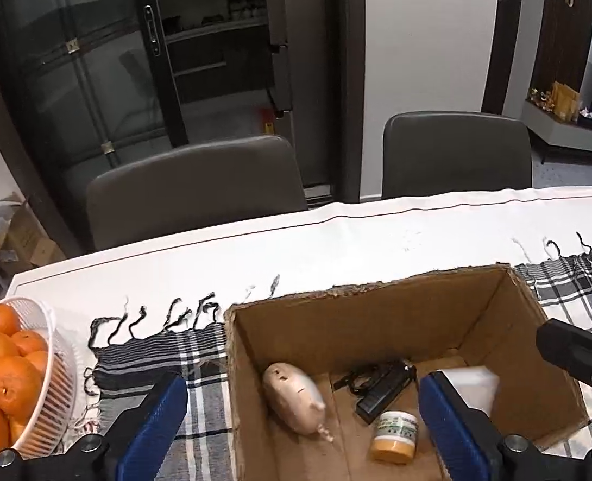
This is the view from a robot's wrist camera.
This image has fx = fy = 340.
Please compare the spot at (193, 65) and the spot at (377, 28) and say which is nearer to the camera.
The spot at (377, 28)
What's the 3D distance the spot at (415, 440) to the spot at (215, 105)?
Approx. 313.9 cm
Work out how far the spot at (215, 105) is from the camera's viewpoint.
Approx. 289.0 cm
